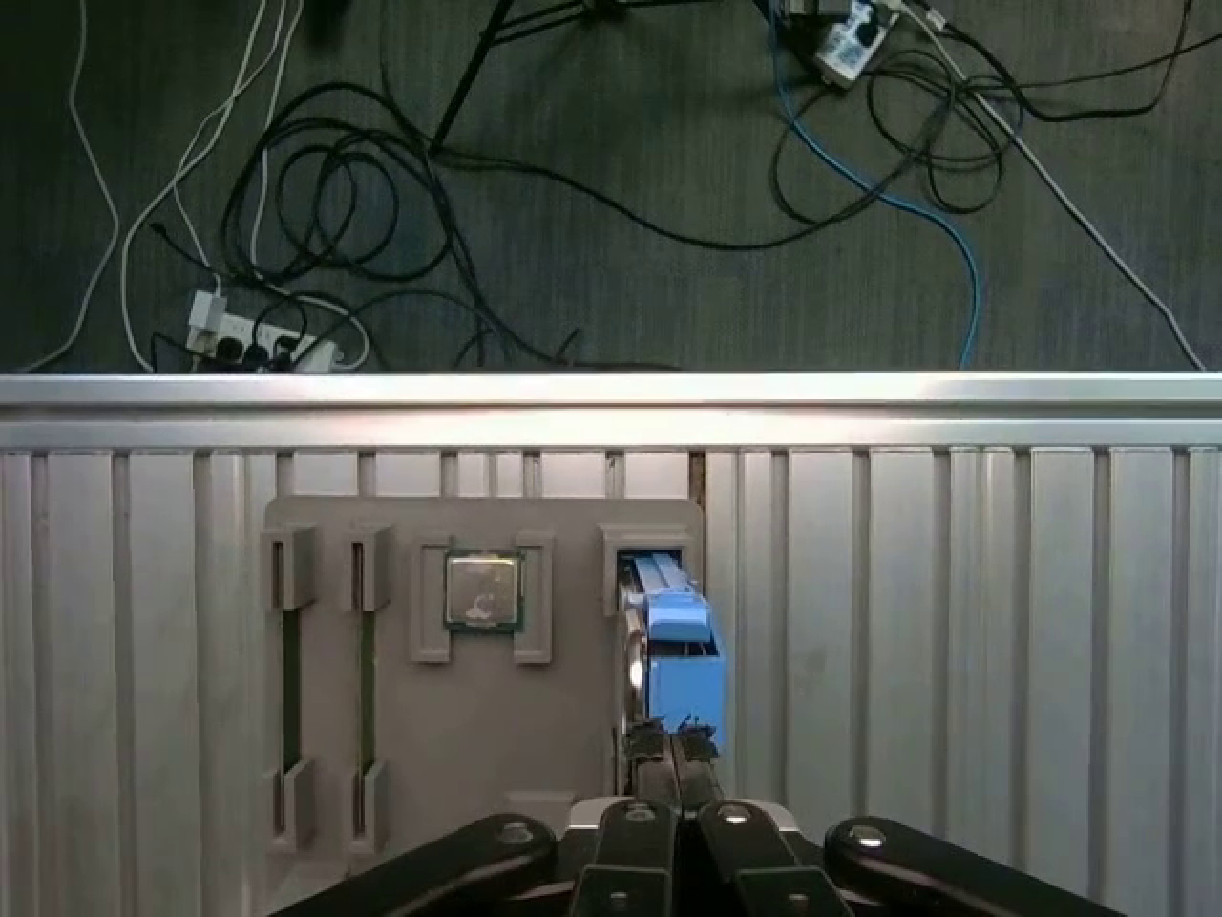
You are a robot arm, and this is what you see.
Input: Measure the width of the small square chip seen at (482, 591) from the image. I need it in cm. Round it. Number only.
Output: 3
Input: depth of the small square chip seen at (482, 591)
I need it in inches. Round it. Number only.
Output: 14
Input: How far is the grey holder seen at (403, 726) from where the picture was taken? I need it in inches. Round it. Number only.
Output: 14
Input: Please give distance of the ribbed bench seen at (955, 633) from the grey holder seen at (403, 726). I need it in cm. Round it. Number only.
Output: 27
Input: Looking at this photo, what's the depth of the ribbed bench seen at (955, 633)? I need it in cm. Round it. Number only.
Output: 37
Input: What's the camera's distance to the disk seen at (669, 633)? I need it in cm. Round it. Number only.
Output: 20
